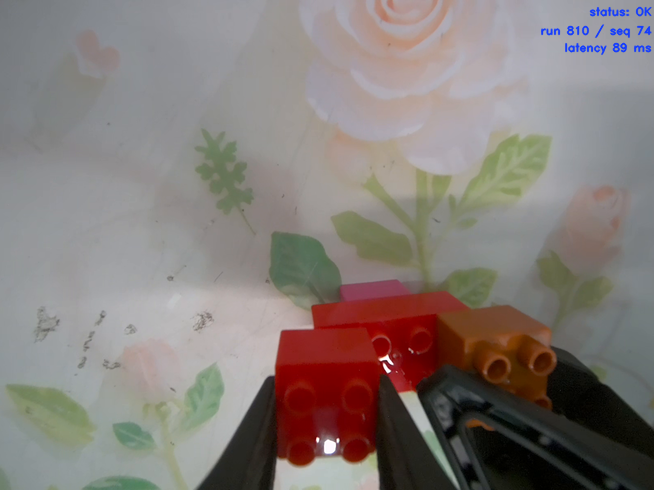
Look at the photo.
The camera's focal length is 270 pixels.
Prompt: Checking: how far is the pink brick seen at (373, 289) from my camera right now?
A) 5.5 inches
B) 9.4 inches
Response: A

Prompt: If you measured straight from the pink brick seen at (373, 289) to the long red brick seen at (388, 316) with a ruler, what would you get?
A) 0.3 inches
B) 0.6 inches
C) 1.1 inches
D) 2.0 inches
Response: C

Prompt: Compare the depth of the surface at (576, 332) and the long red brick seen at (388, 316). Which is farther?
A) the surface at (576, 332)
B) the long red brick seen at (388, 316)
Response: A

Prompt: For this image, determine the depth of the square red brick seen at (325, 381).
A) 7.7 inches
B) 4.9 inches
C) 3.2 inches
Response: C

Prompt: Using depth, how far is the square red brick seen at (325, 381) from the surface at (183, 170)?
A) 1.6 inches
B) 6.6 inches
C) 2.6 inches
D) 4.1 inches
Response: D

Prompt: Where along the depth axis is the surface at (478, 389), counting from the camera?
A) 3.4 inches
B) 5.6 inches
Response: A

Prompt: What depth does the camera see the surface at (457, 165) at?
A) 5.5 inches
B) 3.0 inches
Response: A

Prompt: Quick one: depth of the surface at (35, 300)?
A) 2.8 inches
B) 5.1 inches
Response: B

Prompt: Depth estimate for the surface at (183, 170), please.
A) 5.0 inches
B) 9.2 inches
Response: A

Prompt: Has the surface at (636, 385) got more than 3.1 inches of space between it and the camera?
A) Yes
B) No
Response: A

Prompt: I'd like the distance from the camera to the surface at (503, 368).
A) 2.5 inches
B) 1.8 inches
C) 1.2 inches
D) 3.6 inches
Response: D

